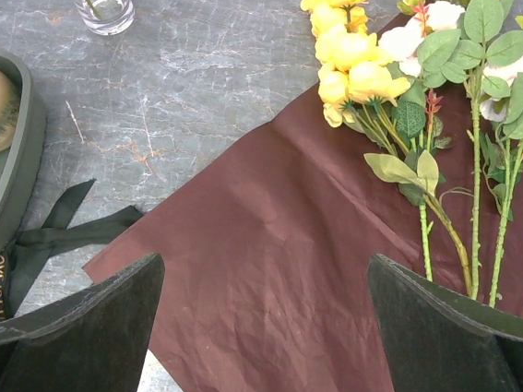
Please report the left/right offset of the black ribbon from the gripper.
27.1 cm left
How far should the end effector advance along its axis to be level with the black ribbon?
Around 11.1 cm
